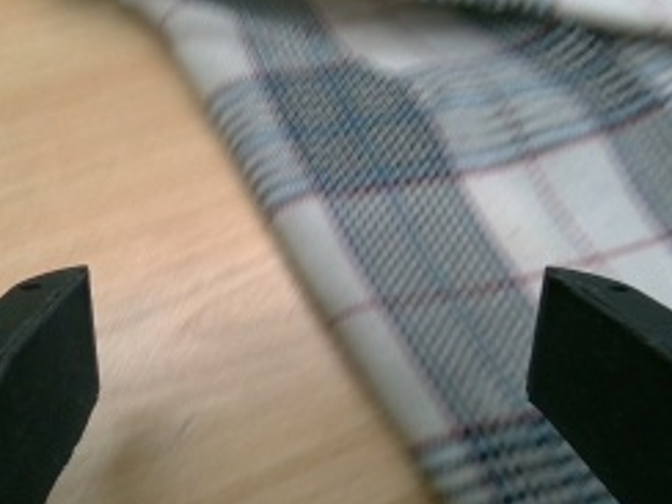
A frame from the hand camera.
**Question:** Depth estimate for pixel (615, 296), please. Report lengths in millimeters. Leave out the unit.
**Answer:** 89

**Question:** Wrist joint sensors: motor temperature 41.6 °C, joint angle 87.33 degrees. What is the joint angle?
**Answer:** The joint angle is 87.33 degrees.

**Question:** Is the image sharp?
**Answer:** No, it's rather blurry

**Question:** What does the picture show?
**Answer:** A plaid fabric lies on a light wooden surface, with two dark gripper fingers at the left and right edges.

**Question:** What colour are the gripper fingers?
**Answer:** Black

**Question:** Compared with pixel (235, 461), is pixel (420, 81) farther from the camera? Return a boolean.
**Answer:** true

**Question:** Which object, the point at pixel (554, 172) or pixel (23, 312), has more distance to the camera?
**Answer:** point at pixel (554, 172)

